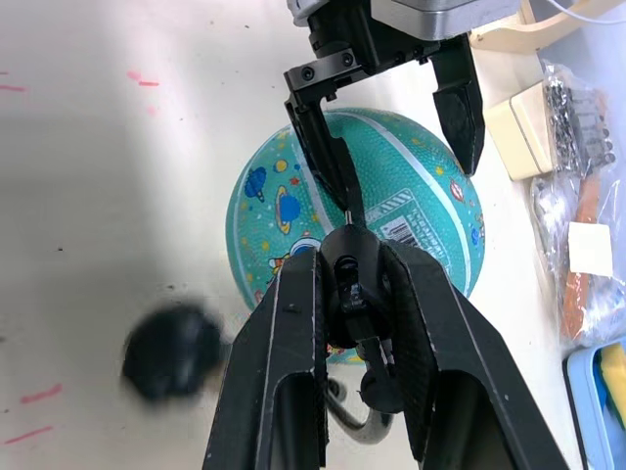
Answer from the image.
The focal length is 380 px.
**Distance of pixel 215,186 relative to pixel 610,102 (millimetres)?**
Straight line: 650 millimetres.

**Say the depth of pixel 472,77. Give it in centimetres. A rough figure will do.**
I'd estimate 19 centimetres.

